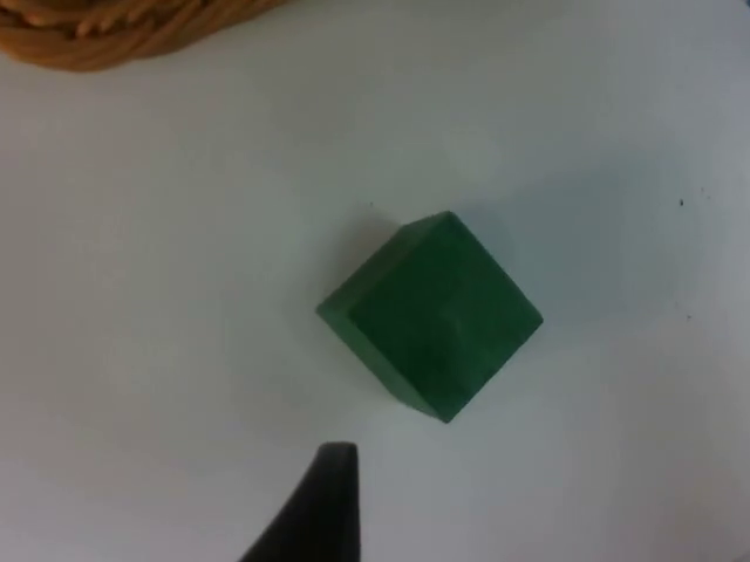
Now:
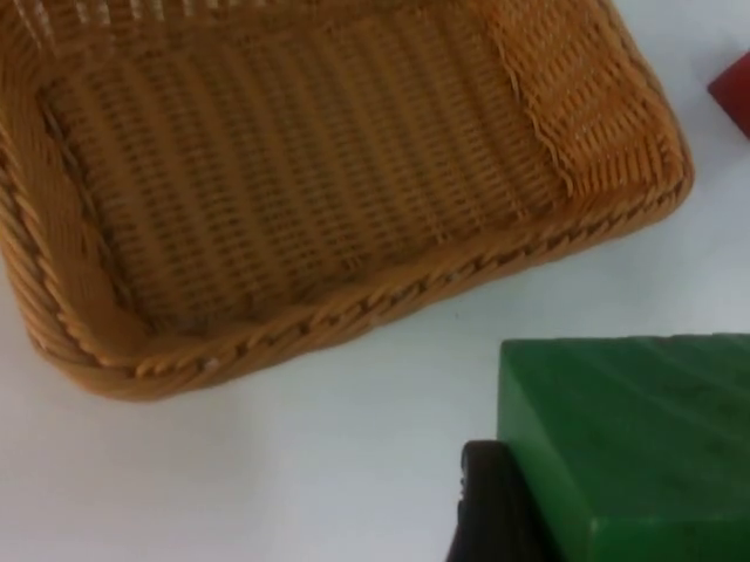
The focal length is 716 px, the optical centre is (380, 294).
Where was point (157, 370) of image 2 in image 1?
[103, 27]
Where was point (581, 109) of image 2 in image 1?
out of view
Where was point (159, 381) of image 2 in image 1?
[108, 41]
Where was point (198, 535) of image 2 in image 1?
[198, 238]
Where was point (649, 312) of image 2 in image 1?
out of view
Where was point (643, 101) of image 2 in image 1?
out of view
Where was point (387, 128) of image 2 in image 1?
out of view
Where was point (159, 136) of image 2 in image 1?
out of view
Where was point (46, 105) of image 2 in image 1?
out of view
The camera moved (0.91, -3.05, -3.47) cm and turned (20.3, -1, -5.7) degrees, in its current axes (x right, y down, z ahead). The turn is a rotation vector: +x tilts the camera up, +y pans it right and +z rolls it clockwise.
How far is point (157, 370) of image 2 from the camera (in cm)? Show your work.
Same point in image 1: (103, 27)
Lens distortion: small
Without the rotation = (103, 27) rotated by (-20.3, 1, 5.7) degrees = (149, 269)
Disparity in y = 269 - 370 = -101 px
Pixels from centre = 269 - 294 = -25 px
Depth = (focal length * move down - pixels from centre * move ahead) / disparity = (716 * (-3.05) - (-25) * (-3.47)) / (-101) = (-2183.8 - 86.75) / (-101) = -2270.55 / (-101) = 22.5 cm
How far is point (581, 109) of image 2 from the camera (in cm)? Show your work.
Same point in image 1: out of view, so can't triangulate
Depth ≈ 37.0 cm
